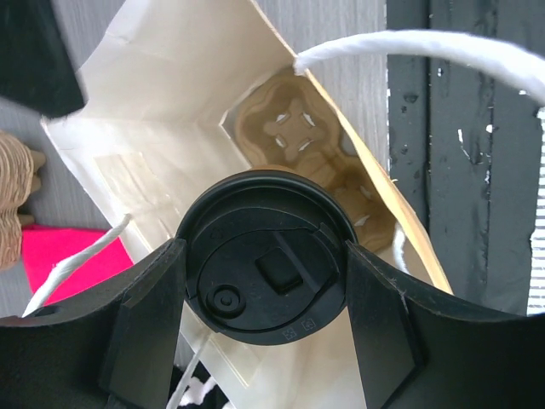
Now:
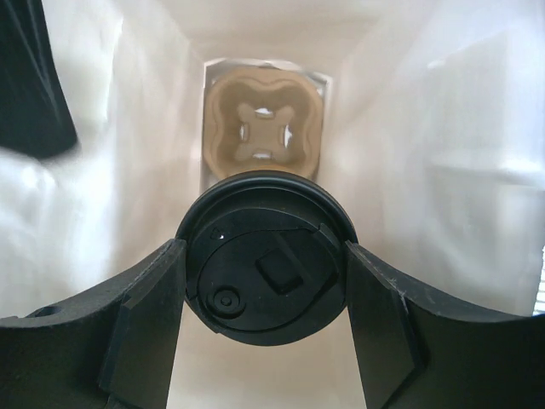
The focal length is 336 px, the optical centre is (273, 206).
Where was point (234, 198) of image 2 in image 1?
moved
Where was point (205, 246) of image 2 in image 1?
moved
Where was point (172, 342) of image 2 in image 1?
on the gripper
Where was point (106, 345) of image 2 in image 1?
on the gripper
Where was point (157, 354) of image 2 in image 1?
on the gripper
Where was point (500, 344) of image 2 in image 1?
on the gripper
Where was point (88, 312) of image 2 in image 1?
on the gripper
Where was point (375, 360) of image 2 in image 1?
on the gripper
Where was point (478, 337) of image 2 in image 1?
on the gripper
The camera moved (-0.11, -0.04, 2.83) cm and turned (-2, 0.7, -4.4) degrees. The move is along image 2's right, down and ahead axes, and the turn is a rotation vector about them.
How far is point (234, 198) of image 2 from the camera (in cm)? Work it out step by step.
Same point in image 1: it moved, so can't triangulate
Estimated depth ≈ 14.3 cm
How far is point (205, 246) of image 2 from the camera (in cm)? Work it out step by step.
Same point in image 1: it moved, so can't triangulate
Estimated depth ≈ 14.0 cm
